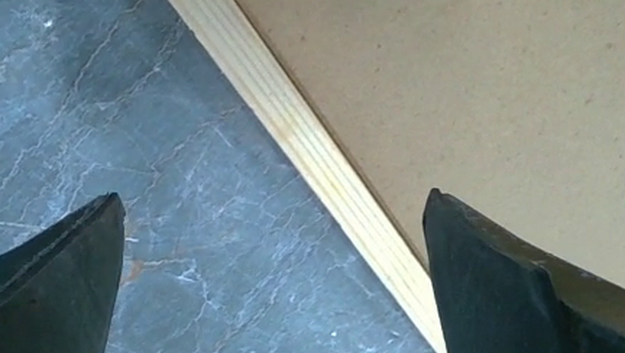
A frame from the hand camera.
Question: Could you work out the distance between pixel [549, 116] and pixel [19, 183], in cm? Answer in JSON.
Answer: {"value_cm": 18.3}

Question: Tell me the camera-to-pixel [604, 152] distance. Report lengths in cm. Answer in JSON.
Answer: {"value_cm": 24.0}

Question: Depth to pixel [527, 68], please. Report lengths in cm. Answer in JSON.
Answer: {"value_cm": 21.4}

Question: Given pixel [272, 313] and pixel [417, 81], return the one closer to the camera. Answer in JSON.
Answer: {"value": "pixel [417, 81]"}

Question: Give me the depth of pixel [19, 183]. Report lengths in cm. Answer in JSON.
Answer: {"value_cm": 20.1}

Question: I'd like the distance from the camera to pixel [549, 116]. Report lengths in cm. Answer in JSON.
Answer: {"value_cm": 22.6}

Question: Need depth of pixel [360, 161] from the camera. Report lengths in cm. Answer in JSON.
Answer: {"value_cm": 21.6}

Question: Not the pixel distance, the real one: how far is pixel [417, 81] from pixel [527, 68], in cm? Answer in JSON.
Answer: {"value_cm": 4.0}

